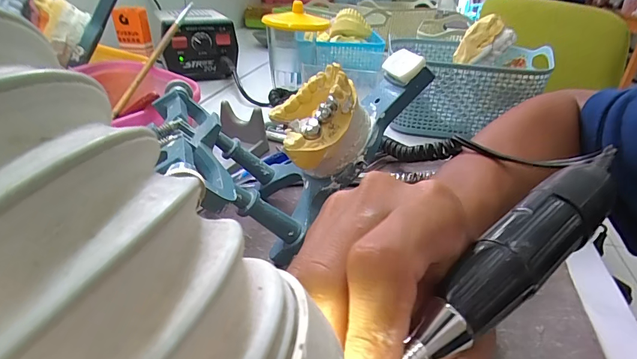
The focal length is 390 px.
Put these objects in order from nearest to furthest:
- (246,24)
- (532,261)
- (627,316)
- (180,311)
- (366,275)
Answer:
(180,311), (366,275), (532,261), (627,316), (246,24)

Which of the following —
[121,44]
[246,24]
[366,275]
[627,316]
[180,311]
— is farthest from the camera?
[246,24]

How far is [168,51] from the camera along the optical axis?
53.7cm

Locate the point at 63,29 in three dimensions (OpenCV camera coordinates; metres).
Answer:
(-0.222, -0.130, 0.339)

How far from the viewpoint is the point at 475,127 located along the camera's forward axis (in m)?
0.411

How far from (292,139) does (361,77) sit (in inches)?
9.31

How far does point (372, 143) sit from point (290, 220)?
0.068m

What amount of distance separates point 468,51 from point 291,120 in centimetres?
22.7

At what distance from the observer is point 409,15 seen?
2.627 feet

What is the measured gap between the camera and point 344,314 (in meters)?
0.116

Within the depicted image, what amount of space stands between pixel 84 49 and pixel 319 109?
0.858 feet

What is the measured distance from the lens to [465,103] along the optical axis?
0.397 metres

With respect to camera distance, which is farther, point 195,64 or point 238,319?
point 195,64

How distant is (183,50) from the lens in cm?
54.0

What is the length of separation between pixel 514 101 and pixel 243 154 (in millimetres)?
284

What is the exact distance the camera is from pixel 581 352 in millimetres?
195

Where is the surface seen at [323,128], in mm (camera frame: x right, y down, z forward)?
(3, -28, 216)

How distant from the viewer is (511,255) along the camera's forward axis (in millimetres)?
138

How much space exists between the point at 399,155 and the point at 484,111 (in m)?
0.129

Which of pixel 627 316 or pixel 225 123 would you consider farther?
pixel 225 123

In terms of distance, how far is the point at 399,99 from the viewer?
0.784 ft

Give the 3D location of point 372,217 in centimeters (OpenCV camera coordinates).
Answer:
(1.9, 1.4, 13.8)

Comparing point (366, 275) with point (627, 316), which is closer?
point (366, 275)
